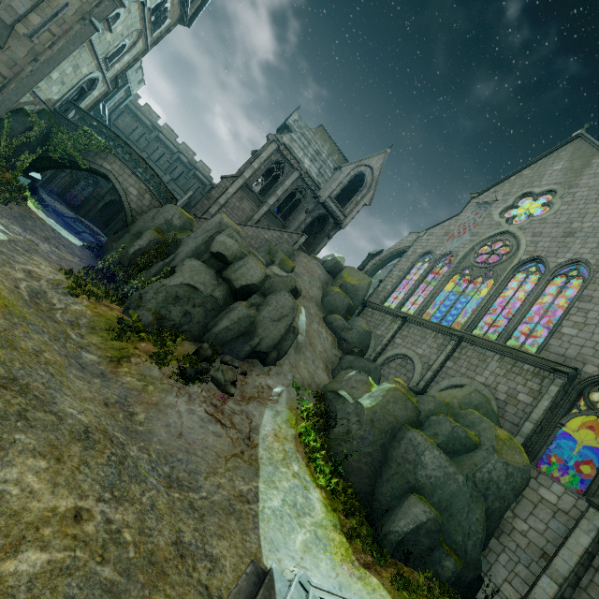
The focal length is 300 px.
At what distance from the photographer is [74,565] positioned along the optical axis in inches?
165

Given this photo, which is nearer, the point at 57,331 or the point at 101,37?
the point at 57,331

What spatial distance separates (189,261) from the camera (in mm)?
16844

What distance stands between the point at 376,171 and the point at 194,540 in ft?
113

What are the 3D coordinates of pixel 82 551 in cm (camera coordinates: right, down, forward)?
(-320, 372, 442)

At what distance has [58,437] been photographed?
570cm

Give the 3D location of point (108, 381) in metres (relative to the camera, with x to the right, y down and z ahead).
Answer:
(-6.27, 2.68, 9.80)

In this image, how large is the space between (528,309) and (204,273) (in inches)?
745

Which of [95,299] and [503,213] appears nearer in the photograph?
[95,299]

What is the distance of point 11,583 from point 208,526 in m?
4.06

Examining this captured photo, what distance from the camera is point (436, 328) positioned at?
20703mm

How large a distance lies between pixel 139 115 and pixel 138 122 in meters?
0.85

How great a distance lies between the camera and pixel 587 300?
51.8ft

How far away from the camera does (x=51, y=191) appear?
110 ft

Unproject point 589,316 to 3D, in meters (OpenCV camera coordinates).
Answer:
(14.74, 0.88, 15.24)

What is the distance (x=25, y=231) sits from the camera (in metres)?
15.8

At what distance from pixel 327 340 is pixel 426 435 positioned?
378 inches

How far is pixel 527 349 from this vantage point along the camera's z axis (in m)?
35.1

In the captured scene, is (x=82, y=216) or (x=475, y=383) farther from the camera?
(x=82, y=216)

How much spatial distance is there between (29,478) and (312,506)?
830 centimetres

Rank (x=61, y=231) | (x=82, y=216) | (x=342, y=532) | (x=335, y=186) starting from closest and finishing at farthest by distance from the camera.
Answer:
(x=342, y=532), (x=61, y=231), (x=335, y=186), (x=82, y=216)

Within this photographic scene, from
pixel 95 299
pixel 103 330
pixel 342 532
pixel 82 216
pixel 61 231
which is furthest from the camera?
pixel 82 216

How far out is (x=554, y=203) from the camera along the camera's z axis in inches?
838
